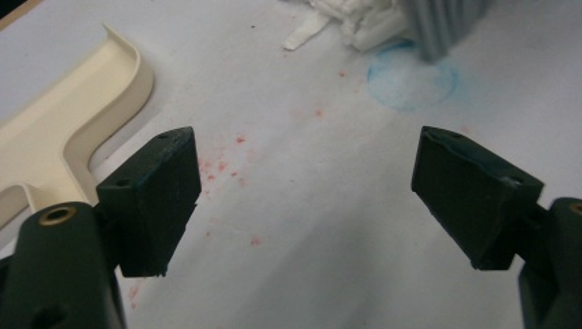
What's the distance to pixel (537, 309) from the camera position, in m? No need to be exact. around 0.06 m
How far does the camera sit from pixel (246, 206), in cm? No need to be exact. around 15 cm
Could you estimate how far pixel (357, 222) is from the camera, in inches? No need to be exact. around 5 in
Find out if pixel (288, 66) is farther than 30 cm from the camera no
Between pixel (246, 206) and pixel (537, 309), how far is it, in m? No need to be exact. around 0.11 m
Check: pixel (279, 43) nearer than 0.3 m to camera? yes
